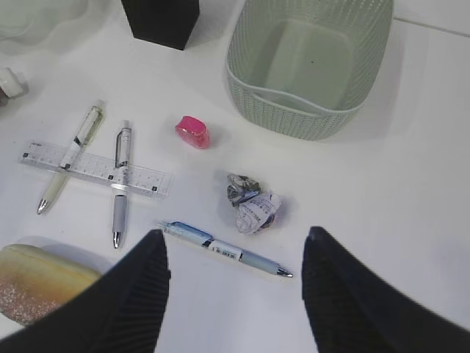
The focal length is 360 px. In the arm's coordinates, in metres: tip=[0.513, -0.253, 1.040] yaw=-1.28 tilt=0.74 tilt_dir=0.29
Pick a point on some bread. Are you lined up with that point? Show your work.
Bread: at (40, 279)
Where the gripper would land if lowered straight down: (228, 267)
Error right in the image ≈ -0.159 m
Error up in the image ≈ -0.009 m
Image right, in the arm's axes = (cos(yaw), sin(yaw)) = (cos(-1.28), sin(-1.28)) = (0.287, -0.958)
Image up, in the arm's axes = (-sin(yaw), cos(yaw)) = (0.958, 0.287)
Move = error right × image right + error up × image up = -0.159 × (0.287, -0.958) + (-0.009) × (0.958, 0.287) = (-0.054, 0.150) m
Target = tip + move = (0.513, -0.253) + (-0.054, 0.150) = (0.459, -0.103) m
Distance to move = √((-0.054)² + 0.150²) = 0.159 m
Lined up (within 0.02 m)? 0.159 ≥ 0.02, so no
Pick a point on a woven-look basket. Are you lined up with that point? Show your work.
Woven-look basket: at (304, 58)
Where the gripper would land if lowered straight down: (228, 267)
Error right in the image ≈ 0.102 m
Error up in the image ≈ 0.262 m
Image right, in the arm's axes = (cos(yaw), sin(yaw)) = (cos(-1.28), sin(-1.28)) = (0.287, -0.958)
Image up, in the arm's axes = (-sin(yaw), cos(yaw)) = (0.958, 0.287)
Move = error right × image right + error up × image up = 0.102 × (0.287, -0.958) + 0.262 × (0.958, 0.287) = (0.280, -0.023) m
Target = tip + move = (0.513, -0.253) + (0.280, -0.023) = (0.793, -0.276) m
Distance to move = √(0.280² + (-0.023)²) = 0.281 m
Lined up (within 0.02 m)? 0.281 ≥ 0.02, so no
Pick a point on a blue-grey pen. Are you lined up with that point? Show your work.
Blue-grey pen: at (180, 229)
Where the gripper would land if lowered straight down: (228, 267)
Error right in the image ≈ -0.049 m
Error up in the image ≈ 0.038 m
Image right, in the arm's axes = (cos(yaw), sin(yaw)) = (cos(-1.28), sin(-1.28)) = (0.287, -0.958)
Image up, in the arm's axes = (-sin(yaw), cos(yaw)) = (0.958, 0.287)
Move = error right × image right + error up × image up = -0.049 × (0.287, -0.958) + 0.038 × (0.958, 0.287) = (0.022, 0.058) m
Target = tip + move = (0.513, -0.253) + (0.022, 0.058) = (0.535, -0.195) m
Distance to move = √(0.022² + 0.058²) = 0.062 m
Lined up (within 0.02 m)? 0.062 ≥ 0.02, so no
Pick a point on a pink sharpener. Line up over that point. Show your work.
Pink sharpener: at (192, 130)
Where the gripper would land if lowered straight down: (228, 267)
Error right in the image ≈ -0.038 m
Error up in the image ≈ 0.143 m
Image right, in the arm's axes = (cos(yaw), sin(yaw)) = (cos(-1.28), sin(-1.28)) = (0.287, -0.958)
Image up, in the arm's axes = (-sin(yaw), cos(yaw)) = (0.958, 0.287)
Move = error right × image right + error up × image up = -0.038 × (0.287, -0.958) + 0.143 × (0.958, 0.287) = (0.126, 0.077) m
Target = tip + move = (0.513, -0.253) + (0.126, 0.077) = (0.639, -0.176) m
Distance to move = √(0.126² + 0.077²) = 0.148 m
Lined up before moving (within 0.02 m)? 0.148 ≥ 0.02, so no
